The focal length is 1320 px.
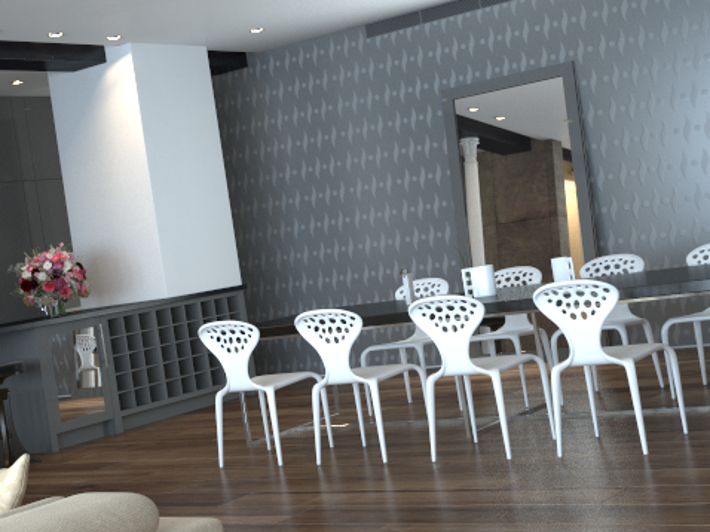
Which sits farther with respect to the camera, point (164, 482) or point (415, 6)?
point (415, 6)

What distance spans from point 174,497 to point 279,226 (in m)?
5.44

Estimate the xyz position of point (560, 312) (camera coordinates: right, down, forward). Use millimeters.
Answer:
(969, 218, 6262)

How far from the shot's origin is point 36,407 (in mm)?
9434

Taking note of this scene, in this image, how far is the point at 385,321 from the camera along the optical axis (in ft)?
24.3

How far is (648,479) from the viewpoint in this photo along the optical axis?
5.57 metres

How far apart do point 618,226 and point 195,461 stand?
4000mm

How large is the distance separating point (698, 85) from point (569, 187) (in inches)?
49.5

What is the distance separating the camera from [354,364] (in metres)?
11.7

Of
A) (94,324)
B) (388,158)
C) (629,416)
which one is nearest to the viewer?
(629,416)

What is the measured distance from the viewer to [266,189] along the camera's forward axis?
12077mm

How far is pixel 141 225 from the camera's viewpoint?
10.5 metres

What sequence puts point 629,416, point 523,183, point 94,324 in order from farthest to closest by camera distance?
point 523,183, point 94,324, point 629,416

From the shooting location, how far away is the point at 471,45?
10.7 metres

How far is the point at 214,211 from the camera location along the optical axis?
1102 cm

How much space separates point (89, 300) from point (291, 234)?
2.01 meters

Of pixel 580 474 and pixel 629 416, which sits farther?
pixel 629 416

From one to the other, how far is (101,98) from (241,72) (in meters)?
1.84

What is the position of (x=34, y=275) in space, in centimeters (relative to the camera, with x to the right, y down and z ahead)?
(-238, 7, 974)

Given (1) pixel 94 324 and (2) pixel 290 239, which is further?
(2) pixel 290 239

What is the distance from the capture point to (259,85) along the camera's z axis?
12.0 metres

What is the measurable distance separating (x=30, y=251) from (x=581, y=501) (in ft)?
26.4

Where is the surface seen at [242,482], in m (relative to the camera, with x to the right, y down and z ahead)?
(-0.59, 1.13, 6.97)
